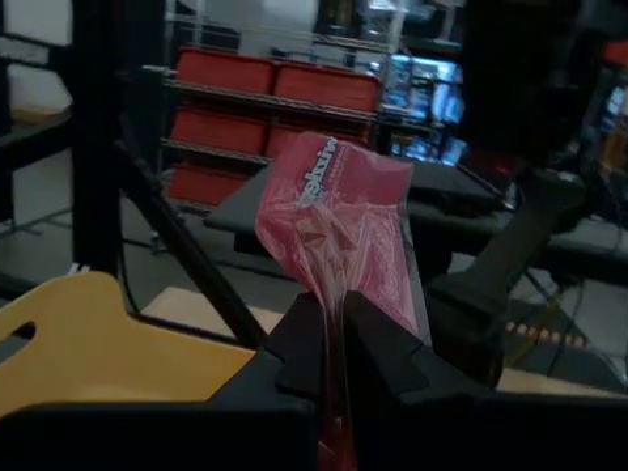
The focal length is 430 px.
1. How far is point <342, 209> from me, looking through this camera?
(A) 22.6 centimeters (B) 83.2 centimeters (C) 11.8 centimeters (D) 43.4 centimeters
(C) 11.8 centimeters
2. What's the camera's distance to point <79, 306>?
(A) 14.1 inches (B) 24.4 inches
(A) 14.1 inches
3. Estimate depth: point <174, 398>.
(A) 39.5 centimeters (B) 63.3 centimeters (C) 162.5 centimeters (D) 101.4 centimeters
(A) 39.5 centimeters
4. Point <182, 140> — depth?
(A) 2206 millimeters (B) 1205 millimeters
(A) 2206 millimeters
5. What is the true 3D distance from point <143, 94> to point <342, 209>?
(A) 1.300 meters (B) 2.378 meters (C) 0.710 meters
(B) 2.378 meters
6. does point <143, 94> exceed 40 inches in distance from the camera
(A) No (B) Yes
(B) Yes
